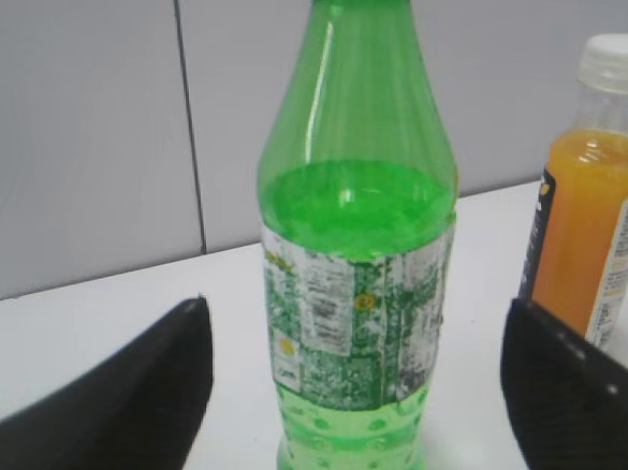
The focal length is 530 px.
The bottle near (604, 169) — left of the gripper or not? no
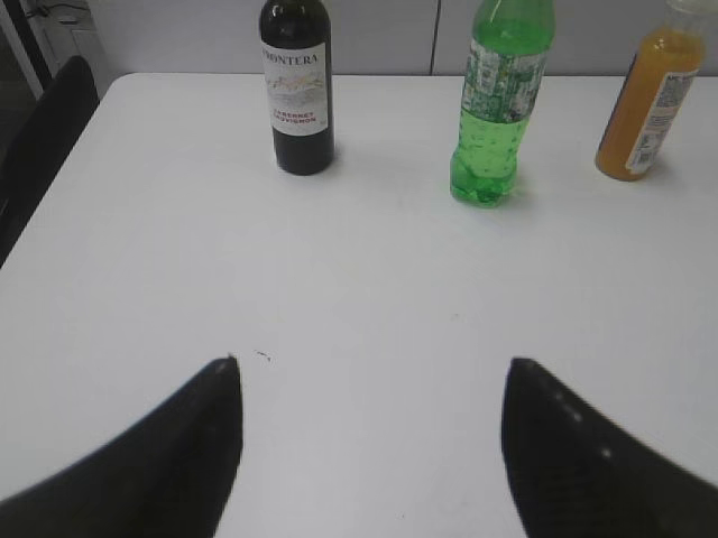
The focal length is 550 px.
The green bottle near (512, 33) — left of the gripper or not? no
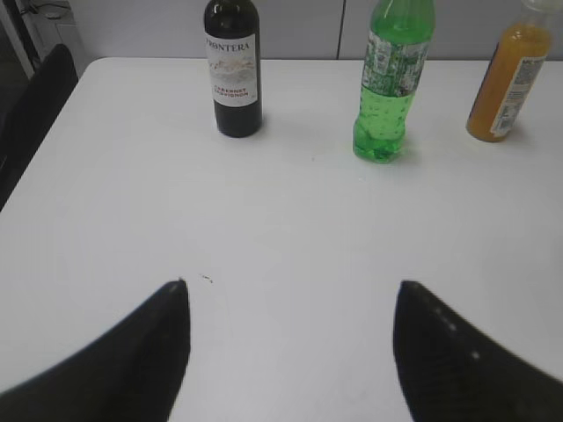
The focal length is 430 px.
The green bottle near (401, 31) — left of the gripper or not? no
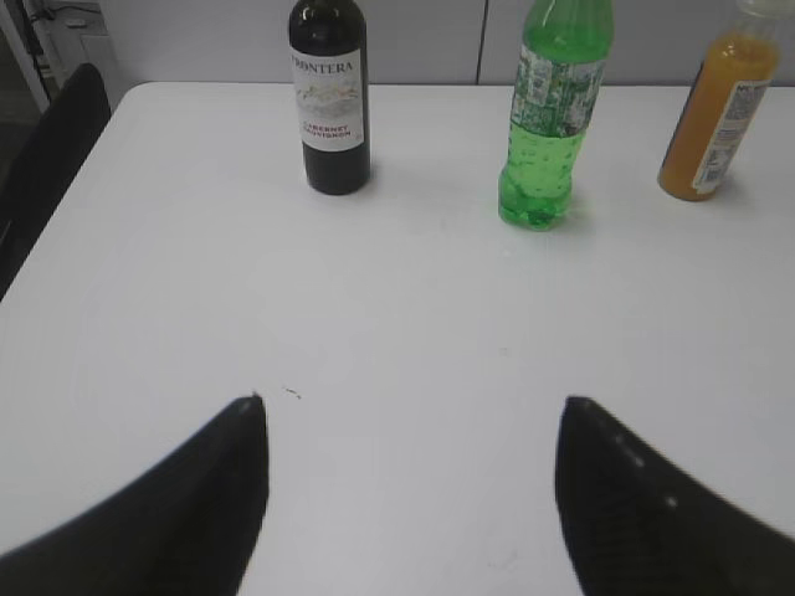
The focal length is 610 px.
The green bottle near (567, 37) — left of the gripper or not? no
